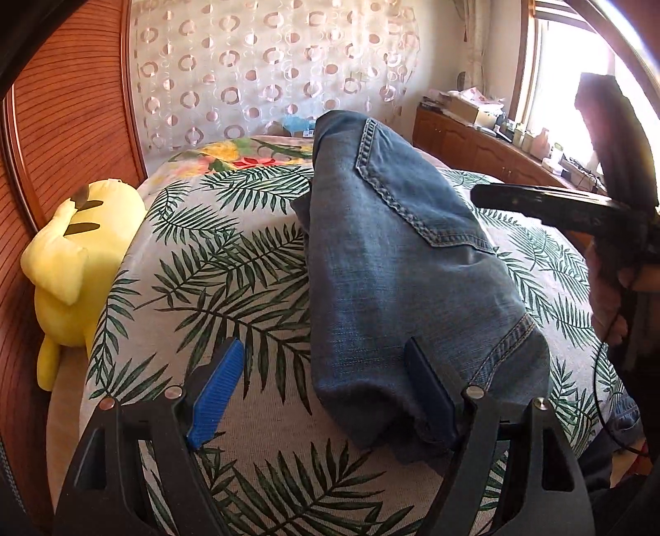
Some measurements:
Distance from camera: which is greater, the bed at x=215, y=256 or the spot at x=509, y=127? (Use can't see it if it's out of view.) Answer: the spot at x=509, y=127
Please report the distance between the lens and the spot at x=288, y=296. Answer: ~7.3 inches
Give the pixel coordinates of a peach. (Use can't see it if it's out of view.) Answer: can't see it
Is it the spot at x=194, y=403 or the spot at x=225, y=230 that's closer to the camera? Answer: the spot at x=194, y=403
